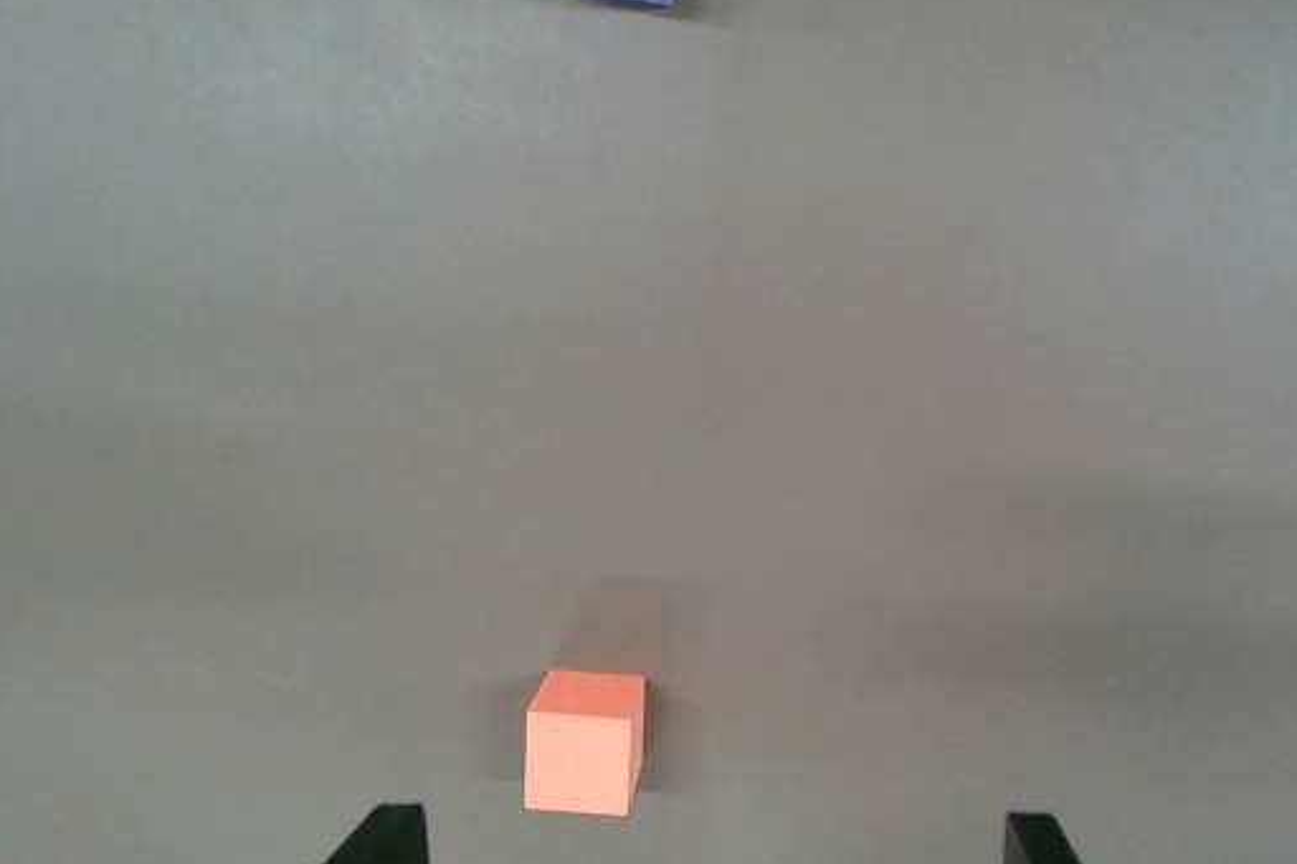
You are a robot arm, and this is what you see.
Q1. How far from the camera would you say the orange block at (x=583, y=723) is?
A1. About 56.3 cm.

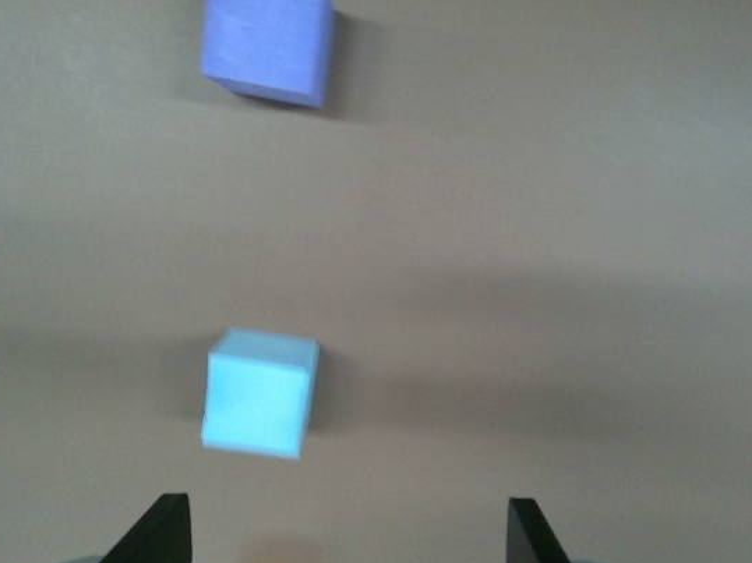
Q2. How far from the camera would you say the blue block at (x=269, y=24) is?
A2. About 27.9 cm.

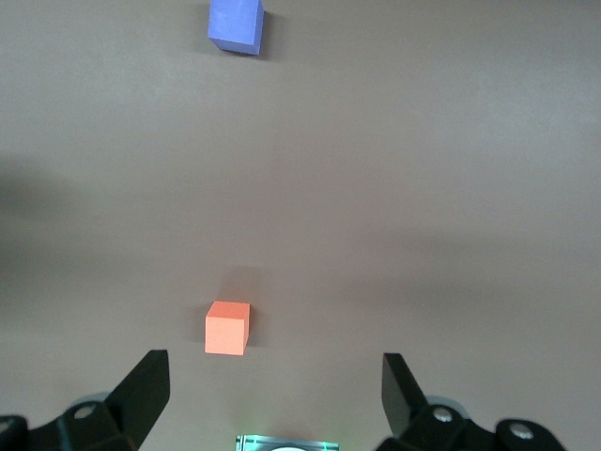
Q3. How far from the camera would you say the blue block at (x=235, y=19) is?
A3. About 45.4 cm.

